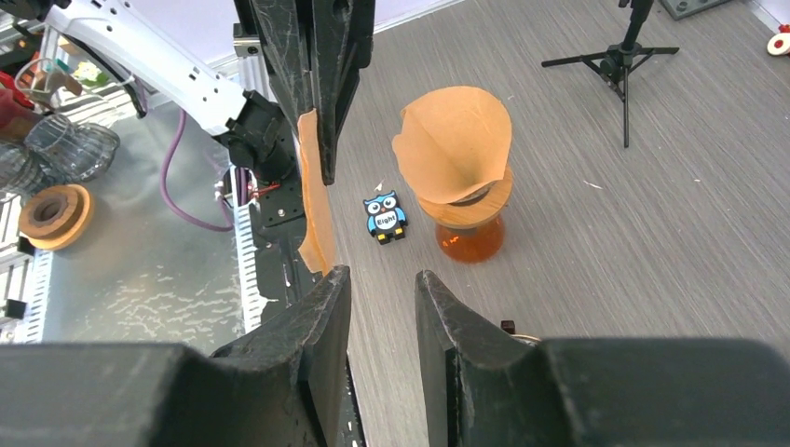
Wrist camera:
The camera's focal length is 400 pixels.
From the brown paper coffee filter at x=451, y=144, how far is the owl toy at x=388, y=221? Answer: 0.18 meters
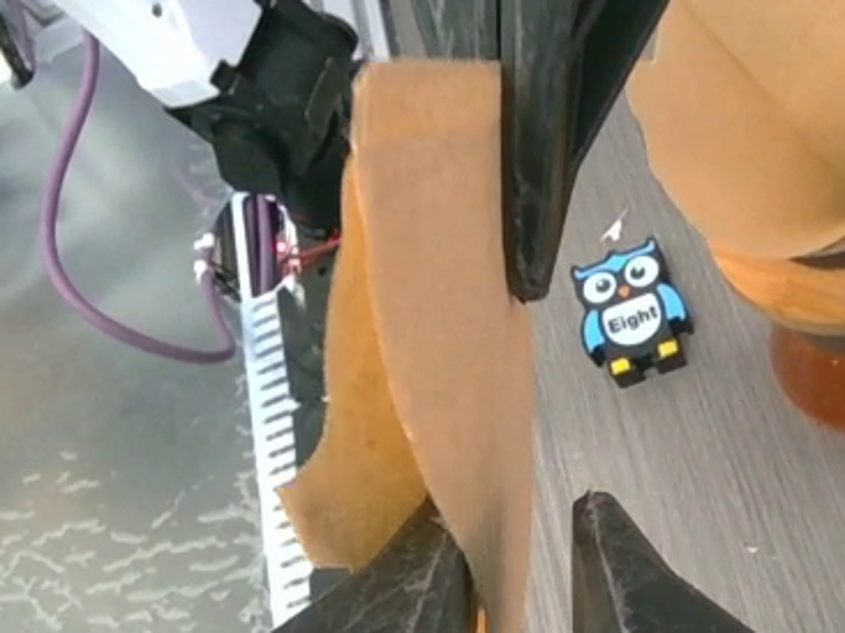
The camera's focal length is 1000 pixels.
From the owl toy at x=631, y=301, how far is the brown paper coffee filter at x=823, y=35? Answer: 0.20 meters
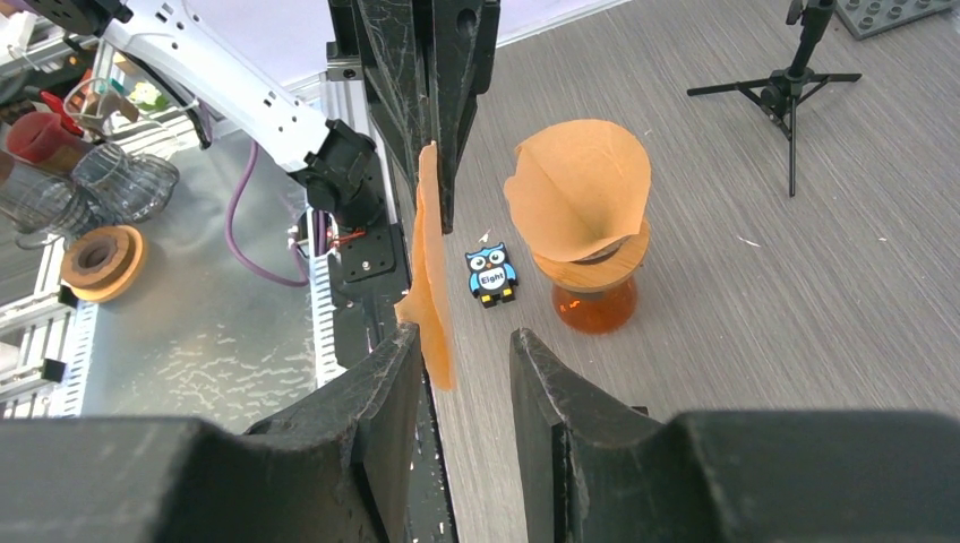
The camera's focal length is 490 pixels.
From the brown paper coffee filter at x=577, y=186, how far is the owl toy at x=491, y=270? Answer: 0.19 meters
